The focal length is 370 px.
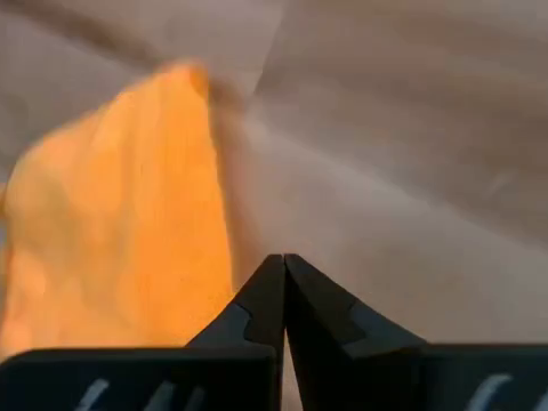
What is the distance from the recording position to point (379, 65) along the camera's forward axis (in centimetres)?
12.6

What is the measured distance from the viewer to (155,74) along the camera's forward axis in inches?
6.92

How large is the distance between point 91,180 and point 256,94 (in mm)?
81

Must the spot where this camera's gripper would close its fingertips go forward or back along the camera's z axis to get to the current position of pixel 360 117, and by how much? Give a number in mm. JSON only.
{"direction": "forward", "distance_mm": 20}

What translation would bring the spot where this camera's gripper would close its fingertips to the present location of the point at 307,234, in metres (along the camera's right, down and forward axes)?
(0.009, -0.008, 0.031)

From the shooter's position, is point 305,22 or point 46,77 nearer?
point 305,22

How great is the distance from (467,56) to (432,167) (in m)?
0.034

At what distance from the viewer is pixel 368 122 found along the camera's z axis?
0.420 ft

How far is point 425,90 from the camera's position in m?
0.119

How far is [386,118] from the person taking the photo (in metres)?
0.125

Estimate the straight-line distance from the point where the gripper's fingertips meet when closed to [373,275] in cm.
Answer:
3.7

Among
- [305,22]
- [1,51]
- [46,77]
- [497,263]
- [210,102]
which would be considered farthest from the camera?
[1,51]

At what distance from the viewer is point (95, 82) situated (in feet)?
0.651

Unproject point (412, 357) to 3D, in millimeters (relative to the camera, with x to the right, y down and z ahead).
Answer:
(14, 15, 38)

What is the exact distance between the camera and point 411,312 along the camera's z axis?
0.123 m

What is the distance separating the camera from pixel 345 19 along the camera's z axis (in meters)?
0.131

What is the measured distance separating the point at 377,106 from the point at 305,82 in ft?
0.095

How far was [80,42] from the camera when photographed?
20.4cm

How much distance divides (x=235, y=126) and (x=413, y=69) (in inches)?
2.76

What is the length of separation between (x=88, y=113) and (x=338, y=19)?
146 mm

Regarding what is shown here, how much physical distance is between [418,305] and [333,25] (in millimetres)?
100

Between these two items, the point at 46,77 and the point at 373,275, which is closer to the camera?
the point at 373,275

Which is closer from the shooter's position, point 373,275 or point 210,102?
point 373,275

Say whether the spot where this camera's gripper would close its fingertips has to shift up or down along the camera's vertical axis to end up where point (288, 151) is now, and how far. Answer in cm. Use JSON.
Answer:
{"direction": "up", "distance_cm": 4.0}

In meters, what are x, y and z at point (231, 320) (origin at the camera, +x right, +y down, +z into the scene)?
(-0.008, 0.020, 0.065)

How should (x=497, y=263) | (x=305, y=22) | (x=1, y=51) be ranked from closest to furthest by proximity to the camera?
(x=497, y=263) < (x=305, y=22) < (x=1, y=51)

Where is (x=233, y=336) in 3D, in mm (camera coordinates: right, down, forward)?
(-7, 21, 60)
